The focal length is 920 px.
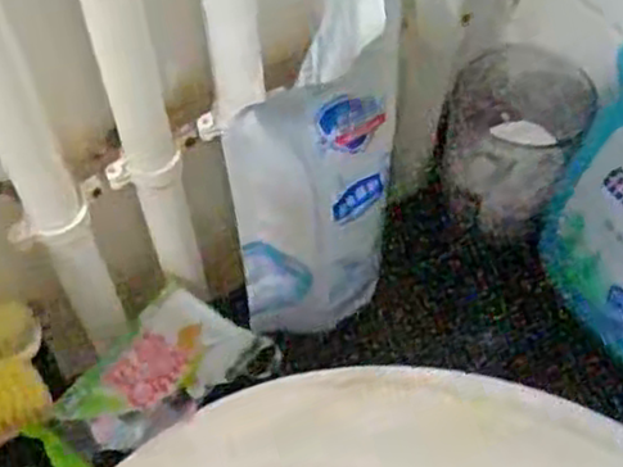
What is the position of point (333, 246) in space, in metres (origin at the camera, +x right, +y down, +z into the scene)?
(0.011, 0.007, 0.485)

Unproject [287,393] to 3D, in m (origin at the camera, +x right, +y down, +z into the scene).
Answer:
(-0.013, 0.087, 0.502)

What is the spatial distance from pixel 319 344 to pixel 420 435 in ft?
0.260

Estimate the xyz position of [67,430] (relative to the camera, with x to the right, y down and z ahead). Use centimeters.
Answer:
(-12.9, 10.4, 49.0)

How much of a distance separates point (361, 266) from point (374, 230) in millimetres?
28

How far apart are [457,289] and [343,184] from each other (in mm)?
116

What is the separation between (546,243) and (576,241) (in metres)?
0.018

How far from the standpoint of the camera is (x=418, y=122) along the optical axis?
1.875 feet

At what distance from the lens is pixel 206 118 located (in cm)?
48.3

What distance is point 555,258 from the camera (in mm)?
519

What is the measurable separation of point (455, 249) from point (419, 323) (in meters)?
0.048

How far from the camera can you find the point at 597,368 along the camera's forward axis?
1.706 ft

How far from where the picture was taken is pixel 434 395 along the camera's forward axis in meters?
0.496

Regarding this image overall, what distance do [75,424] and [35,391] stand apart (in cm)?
2.8

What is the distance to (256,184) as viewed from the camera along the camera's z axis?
0.448 metres

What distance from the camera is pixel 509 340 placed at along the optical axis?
0.529 m

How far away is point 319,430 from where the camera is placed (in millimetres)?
495

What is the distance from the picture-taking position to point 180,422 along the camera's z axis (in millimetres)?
494
